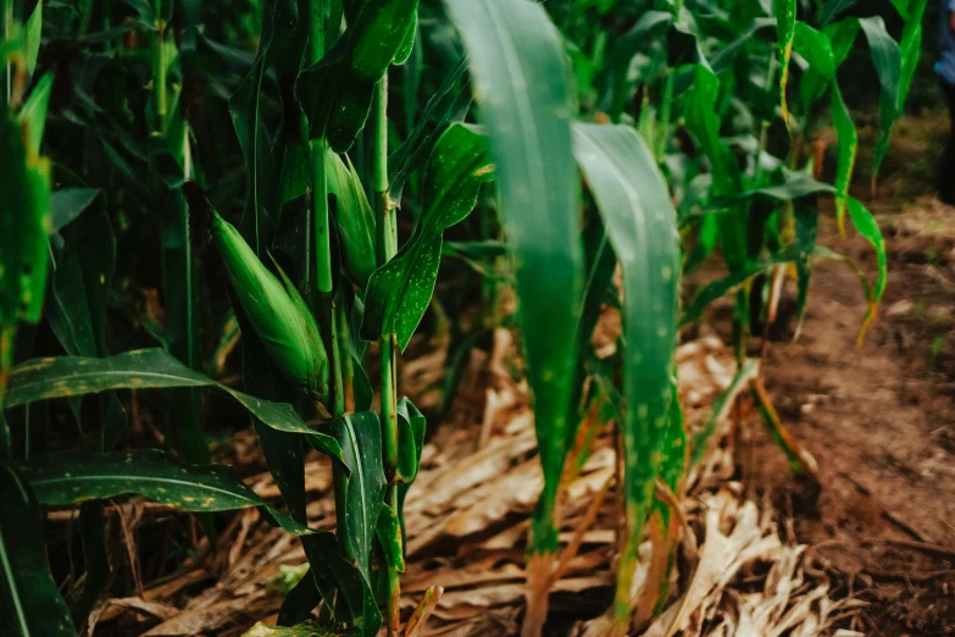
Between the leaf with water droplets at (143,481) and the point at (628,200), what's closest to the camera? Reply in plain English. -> The leaf with water droplets at (143,481) and the point at (628,200) differ in depth, and the closer of them is the point at (628,200).
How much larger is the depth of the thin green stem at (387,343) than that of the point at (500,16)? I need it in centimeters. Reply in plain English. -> The distance from the camera to the thin green stem at (387,343) exceeds that to the point at (500,16) by 31.7 centimeters.
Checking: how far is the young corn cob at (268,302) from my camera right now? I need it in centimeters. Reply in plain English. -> The camera sees the young corn cob at (268,302) at a depth of 89.2 centimeters.
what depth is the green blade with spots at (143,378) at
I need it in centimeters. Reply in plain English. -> In camera coordinates, the green blade with spots at (143,378) has a depth of 87.4 centimeters.
